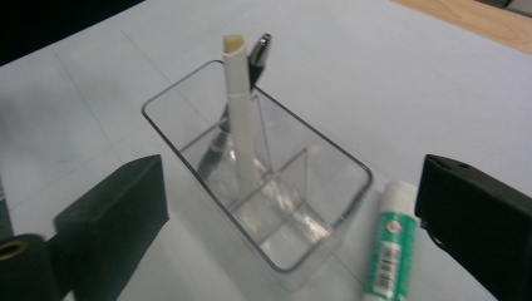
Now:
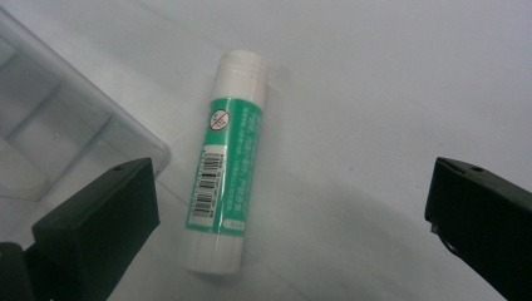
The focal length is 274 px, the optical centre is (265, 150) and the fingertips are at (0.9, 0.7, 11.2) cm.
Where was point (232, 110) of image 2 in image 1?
[403, 222]
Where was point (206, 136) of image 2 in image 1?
[383, 234]
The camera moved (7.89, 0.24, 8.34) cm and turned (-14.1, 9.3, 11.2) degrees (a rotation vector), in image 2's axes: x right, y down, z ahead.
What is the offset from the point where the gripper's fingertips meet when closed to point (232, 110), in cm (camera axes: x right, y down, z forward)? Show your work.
Match in image 1: (403, 222)
Lens distortion: small
Corrected for the turn = (403, 222) rotated by (14.1, -9.3, -11.2) degrees = (353, 130)
Shift in x = 353 - 232 = 121 px
Pixels from centre = 353 - 265 = 88 px
Depth = (focal length * move right - pixels from centre * move ahead) / shift = (274 * 7.89 - 88 * 8.34) / 121 = (2161.86 - 733.92) / 121 = 1427.94 / 121 = 11.8 cm
Right of the camera = (x - centre x) * depth / focal length = (232 - 265) * 11.8 / 274 = -1.4 cm
Down from the camera = (y - centre y) * depth / focal length = (110 - 150) * 11.8 / 274 = -1.7 cm
From the fingertips = (right, down, depth) - fingertips = (-1.4, -1.7, 11.8) - (0.9, 0.7, 11.2) = (-2.3, -2.4, 0.6) cm
Would the fingertips close on that exact spot? no
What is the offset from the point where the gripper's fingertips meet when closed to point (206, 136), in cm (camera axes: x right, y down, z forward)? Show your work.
Match in image 1: (383, 234)
Lens distortion: small
Corrected for the turn = (383, 234) rotated by (14.1, -9.3, -11.2) degrees = (337, 144)
Shift in x = 337 - 206 = 131 px
Pixels from centre = 337 - 265 = 72 px
Depth = (focal length * move right - pixels from centre * move ahead) / shift = (274 * 7.89 - 72 * 8.34) / 131 = (2161.86 - 600.48) / 131 = 1561.38 / 131 = 11.9 cm
Right of the camera = (x - centre x) * depth / focal length = (206 - 265) * 11.9 / 274 = -2.6 cm
Down from the camera = (y - centre y) * depth / focal length = (136 - 150) * 11.9 / 274 = -0.6 cm
From the fingertips = (right, down, depth) - fingertips = (-2.6, -0.6, 11.9) - (0.9, 0.7, 11.2) = (-3.5, -1.3, 0.7) cm
Would the fingertips close on that exact spot? maybe
